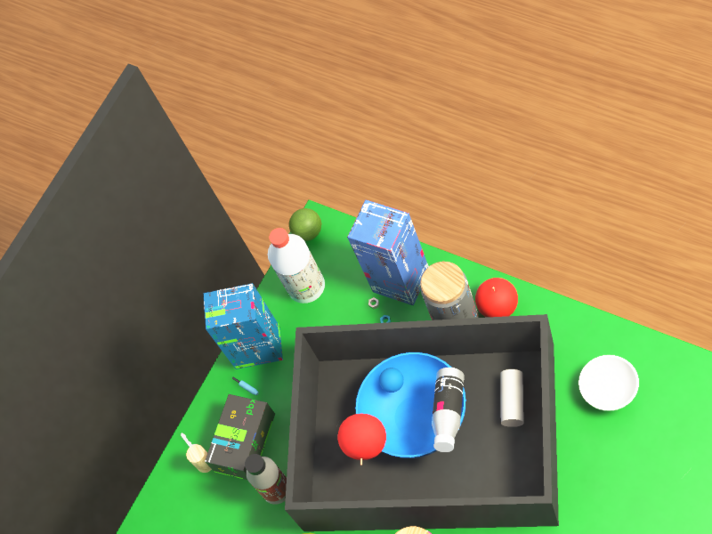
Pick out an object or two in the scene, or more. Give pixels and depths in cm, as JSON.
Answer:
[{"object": "bottle", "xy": [447, 408], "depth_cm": 214.1}]

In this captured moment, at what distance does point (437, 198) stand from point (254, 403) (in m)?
1.13

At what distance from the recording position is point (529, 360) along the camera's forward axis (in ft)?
7.45

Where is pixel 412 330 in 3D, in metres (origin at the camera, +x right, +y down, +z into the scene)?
(0.089, 0.100, 2.221)

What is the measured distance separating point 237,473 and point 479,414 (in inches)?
15.71

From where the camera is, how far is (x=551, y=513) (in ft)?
6.84

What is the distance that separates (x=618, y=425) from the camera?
7.200ft

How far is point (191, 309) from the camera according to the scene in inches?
111.58

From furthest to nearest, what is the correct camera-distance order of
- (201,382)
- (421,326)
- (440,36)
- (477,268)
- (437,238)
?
(440,36) → (437,238) → (201,382) → (477,268) → (421,326)

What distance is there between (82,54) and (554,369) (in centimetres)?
192.5

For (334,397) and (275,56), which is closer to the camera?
(334,397)

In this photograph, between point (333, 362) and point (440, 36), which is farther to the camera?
point (440, 36)

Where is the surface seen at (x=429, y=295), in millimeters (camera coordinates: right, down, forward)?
(114, 44, 2192)

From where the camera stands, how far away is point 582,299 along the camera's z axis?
10.152ft

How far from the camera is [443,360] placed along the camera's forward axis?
230.2cm

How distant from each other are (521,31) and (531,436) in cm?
149.4

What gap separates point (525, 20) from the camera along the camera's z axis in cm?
345.3

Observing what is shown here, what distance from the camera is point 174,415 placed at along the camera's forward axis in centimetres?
292.9
